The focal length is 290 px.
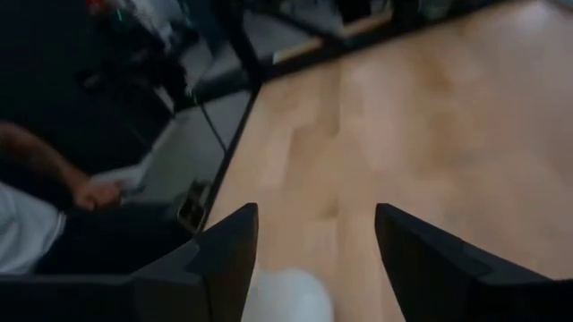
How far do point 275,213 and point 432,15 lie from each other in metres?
0.507

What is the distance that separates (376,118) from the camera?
444 mm

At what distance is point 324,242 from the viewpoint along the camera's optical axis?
32.6 centimetres

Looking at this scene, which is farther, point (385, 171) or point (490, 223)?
point (385, 171)

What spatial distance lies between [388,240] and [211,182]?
1.454ft

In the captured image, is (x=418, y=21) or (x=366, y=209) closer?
(x=366, y=209)

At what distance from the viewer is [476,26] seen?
509 millimetres

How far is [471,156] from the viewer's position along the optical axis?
0.325m

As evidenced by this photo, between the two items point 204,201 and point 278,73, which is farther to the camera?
point 278,73

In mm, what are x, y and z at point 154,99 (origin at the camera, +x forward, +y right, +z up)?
(781, -365, 169)

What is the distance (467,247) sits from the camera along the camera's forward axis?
2.74 inches

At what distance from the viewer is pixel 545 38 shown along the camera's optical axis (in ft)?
1.353

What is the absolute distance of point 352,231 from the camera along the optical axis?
322 mm

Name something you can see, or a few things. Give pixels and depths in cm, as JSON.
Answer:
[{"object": "globe", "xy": [288, 300], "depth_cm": 29.2}]

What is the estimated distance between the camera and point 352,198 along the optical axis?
354mm

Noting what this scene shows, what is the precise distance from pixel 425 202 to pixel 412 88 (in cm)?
22.3

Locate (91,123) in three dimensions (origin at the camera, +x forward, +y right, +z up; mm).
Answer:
(690, -474, 92)

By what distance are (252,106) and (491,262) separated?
24.72 inches
